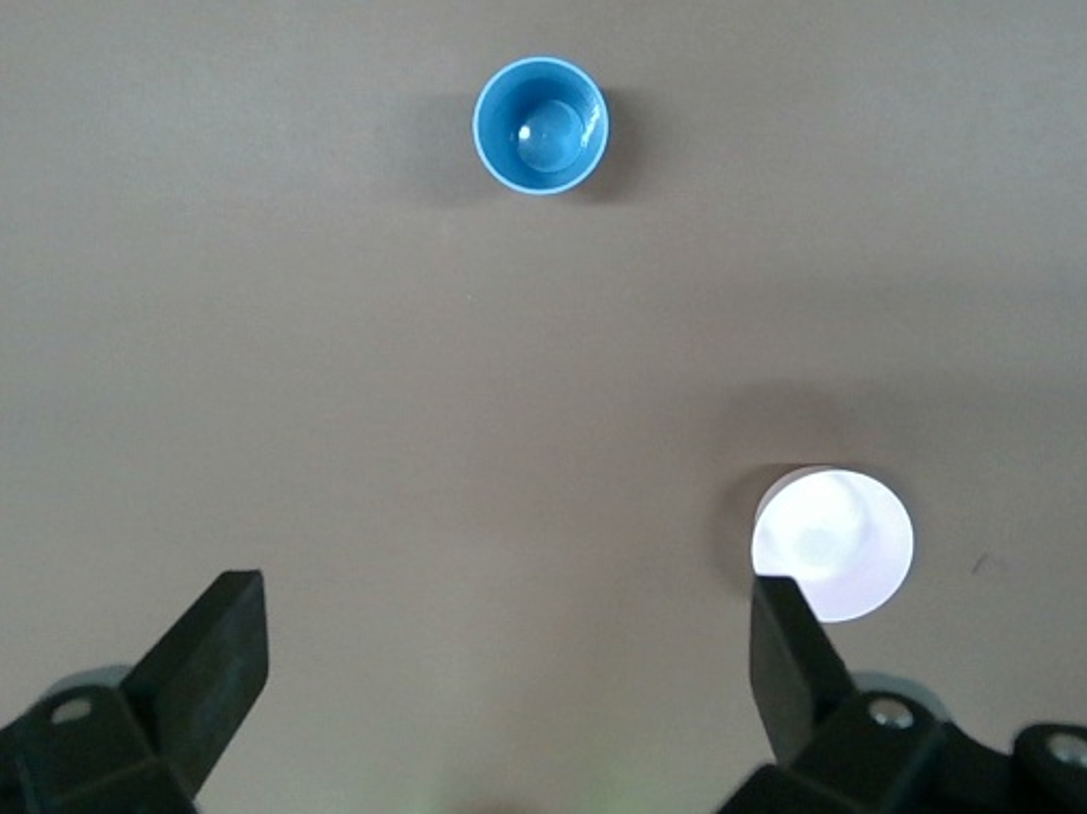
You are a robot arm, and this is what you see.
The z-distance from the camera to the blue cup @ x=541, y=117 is 23.6 inches.
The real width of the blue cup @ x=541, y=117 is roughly 3.5 inches.
